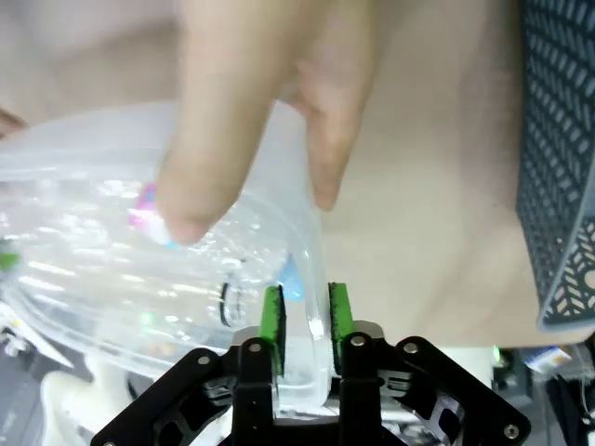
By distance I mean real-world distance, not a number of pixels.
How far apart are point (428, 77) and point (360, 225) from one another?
0.534 ft

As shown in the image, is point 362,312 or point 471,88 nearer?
point 471,88

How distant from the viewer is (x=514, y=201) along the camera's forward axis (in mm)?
280

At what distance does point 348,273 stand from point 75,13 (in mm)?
403

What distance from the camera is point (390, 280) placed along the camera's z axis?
0.39 m

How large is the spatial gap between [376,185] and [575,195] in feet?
0.58

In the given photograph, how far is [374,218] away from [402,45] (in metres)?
0.17

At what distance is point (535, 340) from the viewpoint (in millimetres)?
435

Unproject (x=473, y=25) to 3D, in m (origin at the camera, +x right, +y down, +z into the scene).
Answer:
(0.125, -0.145, 0.185)

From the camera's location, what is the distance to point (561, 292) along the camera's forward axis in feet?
0.74

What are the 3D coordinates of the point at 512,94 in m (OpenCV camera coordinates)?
(0.169, -0.107, 0.213)

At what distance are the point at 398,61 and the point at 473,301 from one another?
0.32m

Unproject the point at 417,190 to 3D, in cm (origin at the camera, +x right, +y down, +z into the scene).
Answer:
(11.0, -3.7, 29.5)

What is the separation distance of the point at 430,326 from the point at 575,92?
1.247ft

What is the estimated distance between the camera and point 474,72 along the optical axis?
211 millimetres

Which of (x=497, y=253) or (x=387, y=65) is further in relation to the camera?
(x=497, y=253)

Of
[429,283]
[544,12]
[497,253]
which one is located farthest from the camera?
[429,283]

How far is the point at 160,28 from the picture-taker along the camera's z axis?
22.4 cm

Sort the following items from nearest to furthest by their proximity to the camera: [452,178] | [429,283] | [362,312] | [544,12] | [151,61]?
[544,12] < [151,61] < [452,178] < [429,283] < [362,312]

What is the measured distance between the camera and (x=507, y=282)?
0.36 metres

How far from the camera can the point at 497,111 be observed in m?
0.23

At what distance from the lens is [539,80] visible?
6.81 inches

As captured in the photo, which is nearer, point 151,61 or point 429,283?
point 151,61
